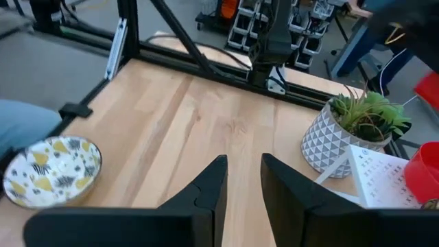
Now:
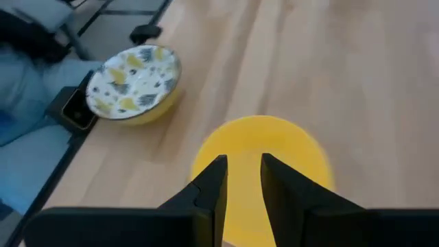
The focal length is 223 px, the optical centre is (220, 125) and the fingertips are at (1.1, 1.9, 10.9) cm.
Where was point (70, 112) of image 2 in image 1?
out of view
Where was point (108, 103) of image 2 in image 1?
[24, 183]
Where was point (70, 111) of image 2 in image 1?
out of view
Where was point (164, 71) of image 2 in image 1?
[87, 158]
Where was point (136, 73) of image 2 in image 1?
[59, 157]
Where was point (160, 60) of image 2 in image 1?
[85, 150]
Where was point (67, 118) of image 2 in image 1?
out of view
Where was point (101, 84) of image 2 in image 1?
[21, 166]
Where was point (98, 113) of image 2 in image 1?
[14, 199]
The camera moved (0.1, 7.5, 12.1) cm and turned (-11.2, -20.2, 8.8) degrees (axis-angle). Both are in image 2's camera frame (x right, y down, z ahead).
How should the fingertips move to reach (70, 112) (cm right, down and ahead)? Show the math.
Same point in image 1: out of view, so can't triangulate
Depth by eye: about 27.6 cm
Right of the camera: about -18.8 cm
Down from the camera: about -1.5 cm
From the fingertips = (right, down, depth) - fingertips = (-18.8, -1.5, 27.6) - (1.1, 1.9, 10.9) = (-19.9, -3.4, 16.7) cm
Between the fingers? no
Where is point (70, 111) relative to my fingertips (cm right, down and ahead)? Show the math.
Same point in image 1: out of view, so can't triangulate
Depth by eye: about 27.6 cm
Right of the camera = (x - centre x) * depth / focal length = (70 - 220) * 27.6 / 223 = -18.6 cm
Down from the camera = (y - centre y) * depth / focal length = (111 - 125) * 27.6 / 223 = -1.7 cm
From the fingertips = (right, down, depth) - fingertips = (-18.6, -1.7, 27.6) - (1.1, 1.9, 10.9) = (-19.7, -3.6, 16.7) cm
Between the fingers? no
